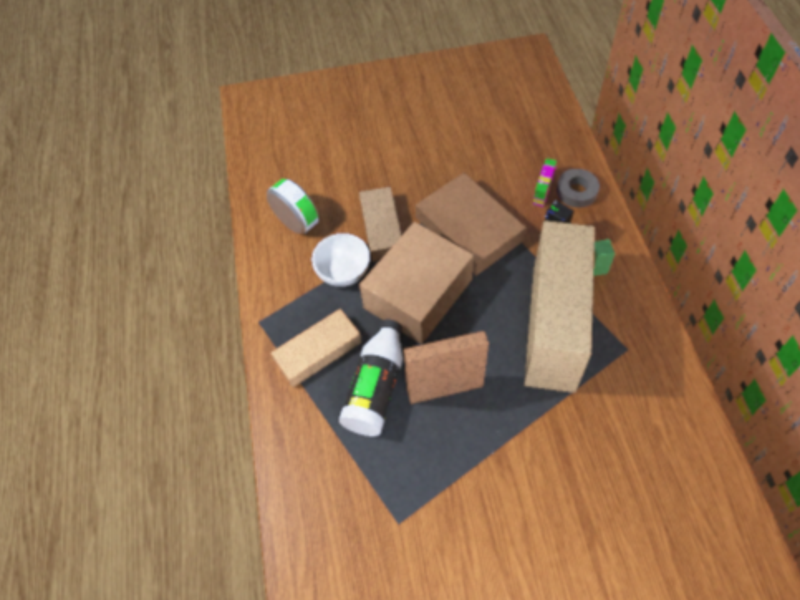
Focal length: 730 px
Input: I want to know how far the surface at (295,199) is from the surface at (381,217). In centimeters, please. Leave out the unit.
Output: 13.3
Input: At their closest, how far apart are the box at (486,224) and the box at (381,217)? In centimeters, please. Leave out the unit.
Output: 3.1
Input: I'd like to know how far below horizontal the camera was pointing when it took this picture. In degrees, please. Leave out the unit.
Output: 60
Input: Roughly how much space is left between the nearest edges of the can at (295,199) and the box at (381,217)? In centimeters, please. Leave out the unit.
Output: 6.8
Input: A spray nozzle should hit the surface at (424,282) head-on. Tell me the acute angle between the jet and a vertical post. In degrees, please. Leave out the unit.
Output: 0
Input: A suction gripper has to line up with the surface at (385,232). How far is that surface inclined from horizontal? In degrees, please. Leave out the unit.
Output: 0
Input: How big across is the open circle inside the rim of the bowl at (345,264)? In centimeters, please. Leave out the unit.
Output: 7.9
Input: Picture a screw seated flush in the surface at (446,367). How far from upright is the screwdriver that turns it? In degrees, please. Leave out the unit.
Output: 90
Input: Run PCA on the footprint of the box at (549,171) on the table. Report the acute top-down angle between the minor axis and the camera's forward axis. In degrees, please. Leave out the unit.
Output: 69
